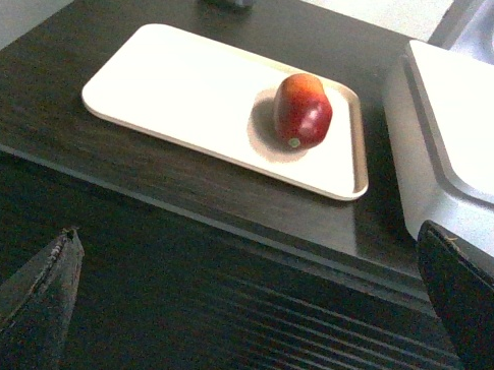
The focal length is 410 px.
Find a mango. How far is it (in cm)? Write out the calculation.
Position in the image: (300, 110)
Edge pixels: (274, 112), (332, 112)
Size in pixels = 332 − 274 = 58 px
Physical size ≈ 5.9 cm
Distance = focal length × physical size ÷ size in pixels = 410 × 5.9 ÷ 58 = 41.7 cm
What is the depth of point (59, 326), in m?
0.088
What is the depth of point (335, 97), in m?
0.535
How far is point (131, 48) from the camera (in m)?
0.498
